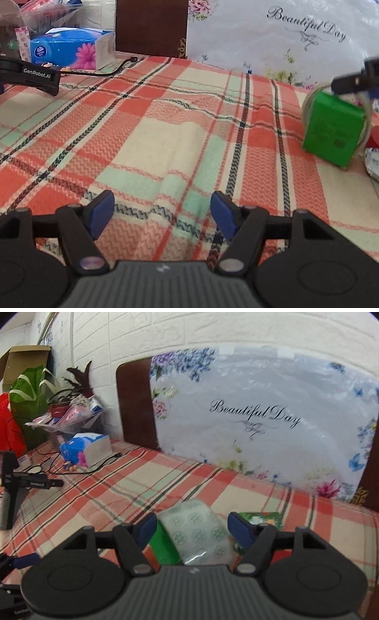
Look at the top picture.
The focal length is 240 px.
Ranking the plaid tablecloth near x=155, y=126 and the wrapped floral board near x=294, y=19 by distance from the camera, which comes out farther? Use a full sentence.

Of the plaid tablecloth near x=155, y=126 and the wrapped floral board near x=294, y=19, the more distant from the viewpoint is the wrapped floral board.

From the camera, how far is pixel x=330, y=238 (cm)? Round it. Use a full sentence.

Seen from the camera, pixel x=330, y=238 lies at a depth of 7 centimeters.

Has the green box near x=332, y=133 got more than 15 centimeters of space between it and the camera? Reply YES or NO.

YES

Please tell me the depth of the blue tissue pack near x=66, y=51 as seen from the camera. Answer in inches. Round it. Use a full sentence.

From the viewpoint of this photo, the blue tissue pack near x=66, y=51 is 12 inches away.

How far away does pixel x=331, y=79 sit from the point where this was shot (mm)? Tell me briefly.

The camera is separated from pixel x=331, y=79 by 399 millimeters.

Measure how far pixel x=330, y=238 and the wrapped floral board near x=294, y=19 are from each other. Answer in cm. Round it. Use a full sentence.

The Euclidean distance from pixel x=330, y=238 to the wrapped floral board near x=294, y=19 measures 42 centimeters.

